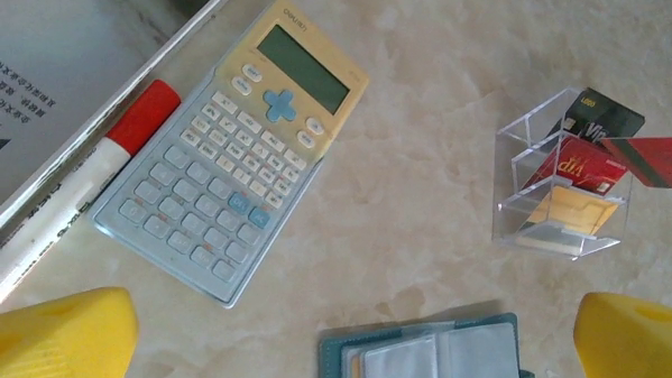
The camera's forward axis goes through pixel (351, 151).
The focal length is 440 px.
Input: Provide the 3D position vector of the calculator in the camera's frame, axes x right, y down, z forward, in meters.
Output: (-0.072, 0.023, 0.218)
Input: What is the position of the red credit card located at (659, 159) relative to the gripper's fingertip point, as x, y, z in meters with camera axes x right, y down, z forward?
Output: (0.206, -0.029, 0.200)
